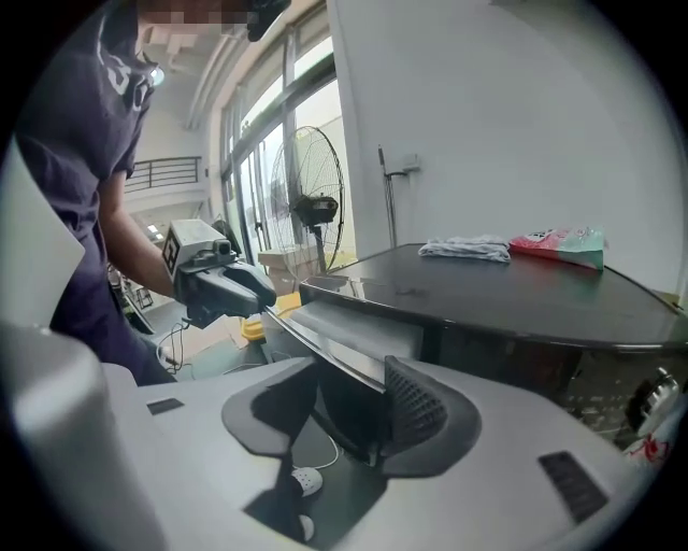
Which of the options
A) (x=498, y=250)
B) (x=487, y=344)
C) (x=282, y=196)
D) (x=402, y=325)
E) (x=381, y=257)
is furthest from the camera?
(x=282, y=196)

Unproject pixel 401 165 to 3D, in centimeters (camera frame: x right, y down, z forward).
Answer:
(28.6, -59.0, 74.1)

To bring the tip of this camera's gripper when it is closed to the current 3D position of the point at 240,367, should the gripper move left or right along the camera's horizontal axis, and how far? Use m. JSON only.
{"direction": "left", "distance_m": 0.862}

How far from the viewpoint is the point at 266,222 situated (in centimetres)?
218.2

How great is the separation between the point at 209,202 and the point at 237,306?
4.235m

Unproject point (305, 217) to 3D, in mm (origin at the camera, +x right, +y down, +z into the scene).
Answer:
(-228, -320, 847)

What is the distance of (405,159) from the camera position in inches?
28.36

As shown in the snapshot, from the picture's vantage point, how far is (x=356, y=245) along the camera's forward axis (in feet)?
3.492

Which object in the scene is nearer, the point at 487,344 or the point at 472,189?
the point at 487,344

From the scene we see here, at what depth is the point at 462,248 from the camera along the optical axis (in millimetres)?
294

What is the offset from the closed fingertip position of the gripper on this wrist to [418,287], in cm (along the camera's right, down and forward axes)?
(9.3, -3.9, 8.1)

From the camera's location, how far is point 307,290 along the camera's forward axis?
0.837 feet

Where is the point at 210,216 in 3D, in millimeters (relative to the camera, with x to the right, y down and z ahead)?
(-3051, -1325, 2858)

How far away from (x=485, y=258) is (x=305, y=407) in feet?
1.174

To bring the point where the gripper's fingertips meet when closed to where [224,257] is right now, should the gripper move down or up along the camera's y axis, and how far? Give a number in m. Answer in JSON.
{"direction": "up", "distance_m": 0.083}

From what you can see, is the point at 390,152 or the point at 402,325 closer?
the point at 402,325

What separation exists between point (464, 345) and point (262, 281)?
0.809 ft

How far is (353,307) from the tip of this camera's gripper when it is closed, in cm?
8.1

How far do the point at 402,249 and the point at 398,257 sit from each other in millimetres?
129

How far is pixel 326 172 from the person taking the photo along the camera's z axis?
138.9 centimetres

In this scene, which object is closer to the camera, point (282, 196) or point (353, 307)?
point (353, 307)

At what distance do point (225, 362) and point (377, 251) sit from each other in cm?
157.2

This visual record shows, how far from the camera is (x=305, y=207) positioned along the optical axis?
32.06 inches

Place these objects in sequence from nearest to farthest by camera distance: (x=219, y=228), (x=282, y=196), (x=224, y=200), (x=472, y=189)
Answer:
(x=472, y=189), (x=282, y=196), (x=219, y=228), (x=224, y=200)

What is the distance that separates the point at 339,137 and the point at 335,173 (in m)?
0.346

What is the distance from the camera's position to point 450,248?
31.1 cm

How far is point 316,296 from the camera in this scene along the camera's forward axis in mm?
241
